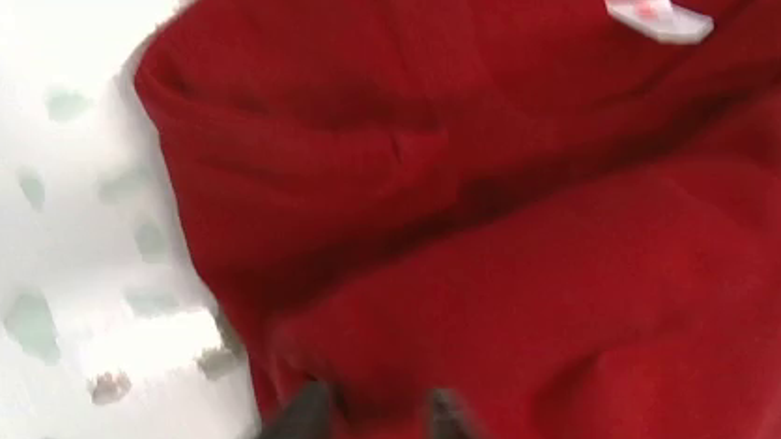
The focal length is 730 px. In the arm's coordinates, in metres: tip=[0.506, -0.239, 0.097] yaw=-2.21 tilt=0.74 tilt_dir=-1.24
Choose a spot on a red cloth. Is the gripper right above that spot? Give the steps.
Red cloth: pixel (451, 180)
Going straight down, the gripper lands at: (279, 312)
Error right in the picture ≈ 0.058 m
Error up in the picture ≈ 0.033 m
Picture right, in the arm's axes = (cos(yaw), sin(yaw)) = (cos(-2.21), sin(-2.21)) = (-0.597, -0.803)
Picture up, in the arm's axes = (-sin(yaw), cos(yaw)) = (0.803, -0.597)
Move = error right × picture right + error up × picture up = 0.058 × (-0.597, -0.803) + 0.033 × (0.803, -0.597) = (-0.008, -0.066) m
Target = tip + move = (0.506, -0.239) + (-0.008, -0.066) = (0.498, -0.305) m
Distance to move = √((-0.008)² + (-0.066)²) = 0.066 m
Lined up (within 0.02 m)? 0.066 ≥ 0.02, so no
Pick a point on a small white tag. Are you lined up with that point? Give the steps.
Small white tag: pixel (651, 12)
Going straight down, the gripper lands at: (279, 312)
Error right in the picture ≈ 0.134 m
Error up in the picture ≈ 0.086 m
Picture right, in the arm's axes = (cos(yaw), sin(yaw)) = (cos(-2.21), sin(-2.21)) = (-0.597, -0.803)
Picture up, in the arm's axes = (-sin(yaw), cos(yaw)) = (0.803, -0.597)
Move = error right × picture right + error up × picture up = 0.134 × (-0.597, -0.803) + 0.086 × (0.803, -0.597) = (-0.011, -0.159) m
Target = tip + move = (0.506, -0.239) + (-0.011, -0.159) = (0.495, -0.398) m
Distance to move = √((-0.011)² + (-0.159)²) = 0.159 m
Lined up (within 0.02 m)? 0.159 ≥ 0.02, so no
